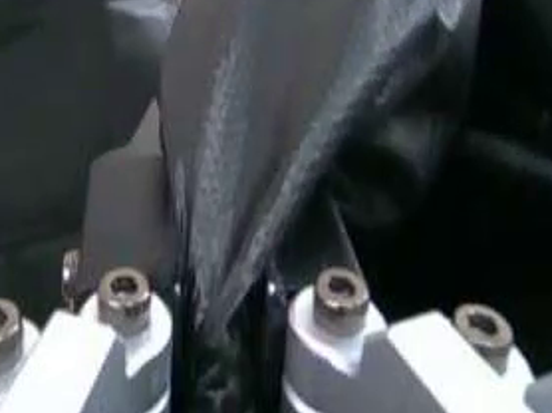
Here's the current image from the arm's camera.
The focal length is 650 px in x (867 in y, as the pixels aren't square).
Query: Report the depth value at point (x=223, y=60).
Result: 0.110 metres.
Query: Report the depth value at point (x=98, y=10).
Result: 0.407 metres.
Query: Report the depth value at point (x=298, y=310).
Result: 0.095 metres.
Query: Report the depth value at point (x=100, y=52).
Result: 0.415 metres.
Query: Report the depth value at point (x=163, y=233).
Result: 0.105 metres.
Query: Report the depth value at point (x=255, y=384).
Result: 0.104 metres.
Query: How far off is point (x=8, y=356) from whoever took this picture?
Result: 0.084 metres.
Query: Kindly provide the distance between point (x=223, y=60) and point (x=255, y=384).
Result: 0.040 metres.
